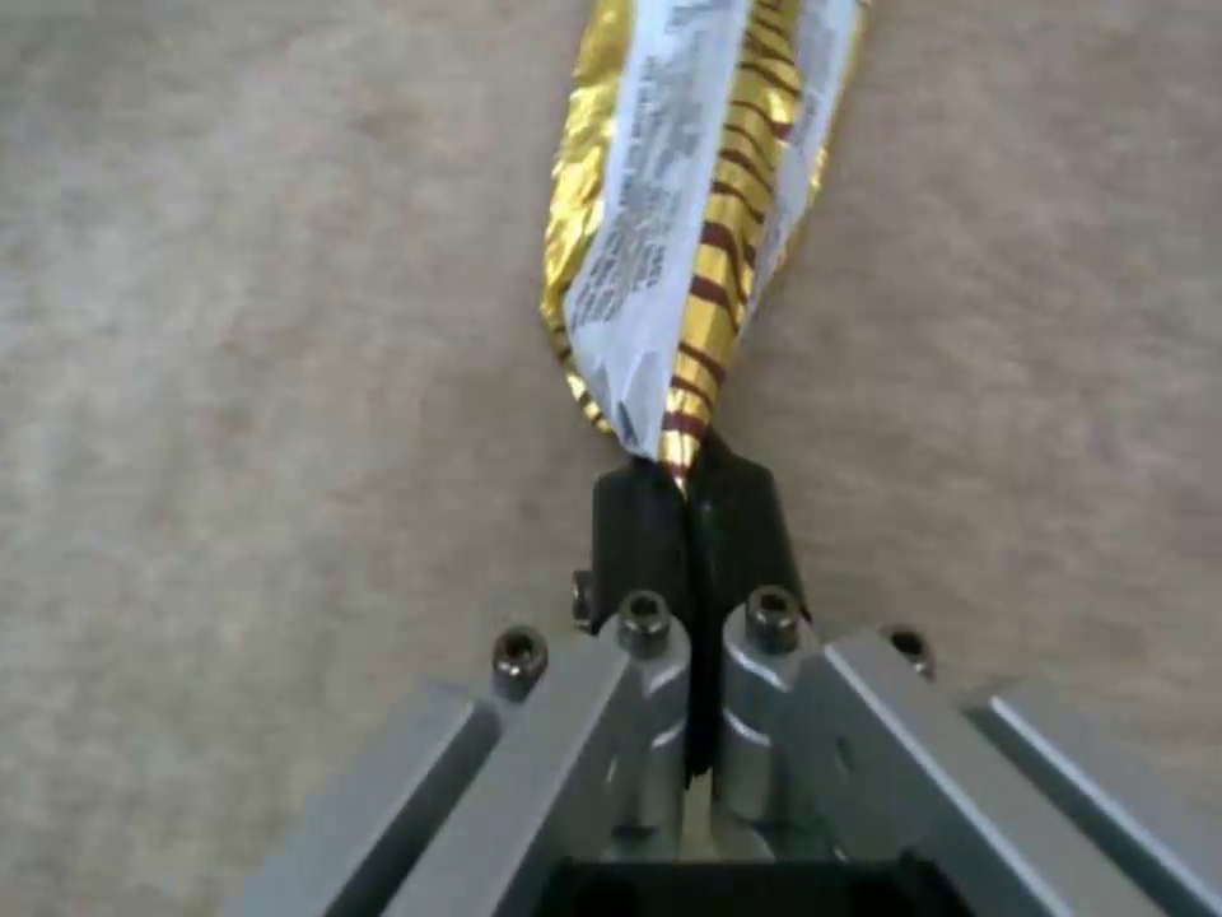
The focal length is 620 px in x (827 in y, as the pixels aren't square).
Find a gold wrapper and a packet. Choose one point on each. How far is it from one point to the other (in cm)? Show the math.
Gold wrapper: pixel (770, 87), depth ≈ 13.0 cm
Packet: pixel (707, 99), depth ≈ 12.8 cm
Difference in the image plane ≈ 1.4 cm
Depth difference = 13.0 − 12.8 = 0.2 cm
Total distance = √(difference in the image plane² + depth difference²) = √(1.4² + 0.2²) = 1.4 cm
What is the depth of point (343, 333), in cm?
13.4
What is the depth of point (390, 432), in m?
0.128
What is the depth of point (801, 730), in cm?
8.7
